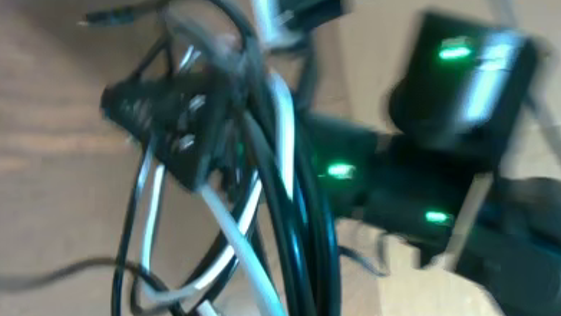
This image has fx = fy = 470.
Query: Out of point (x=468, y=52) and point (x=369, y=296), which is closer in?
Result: Point (x=468, y=52).
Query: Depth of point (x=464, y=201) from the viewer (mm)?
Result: 236 millimetres.
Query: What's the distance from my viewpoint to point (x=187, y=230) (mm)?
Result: 511 millimetres.
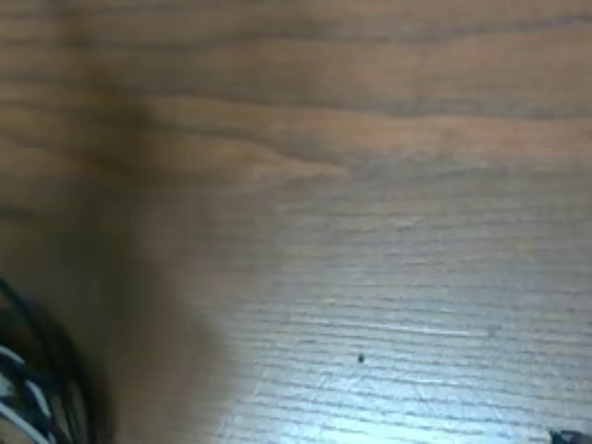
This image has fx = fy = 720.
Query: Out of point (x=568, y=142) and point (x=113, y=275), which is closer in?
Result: Point (x=568, y=142).
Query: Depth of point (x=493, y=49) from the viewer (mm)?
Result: 251 millimetres.
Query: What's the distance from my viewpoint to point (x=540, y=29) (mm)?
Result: 246 millimetres.
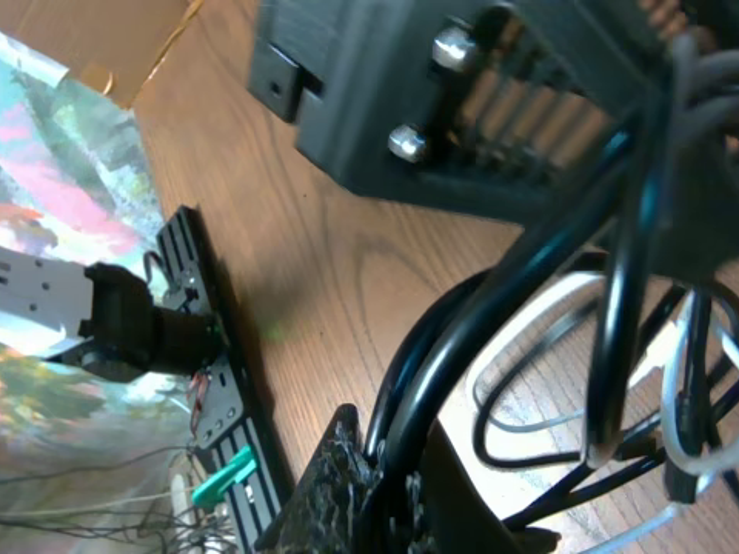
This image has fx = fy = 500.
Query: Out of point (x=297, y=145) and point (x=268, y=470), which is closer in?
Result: Point (x=297, y=145).
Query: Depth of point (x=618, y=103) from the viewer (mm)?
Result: 78 millimetres.
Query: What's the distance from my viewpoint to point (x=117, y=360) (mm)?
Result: 406 millimetres.
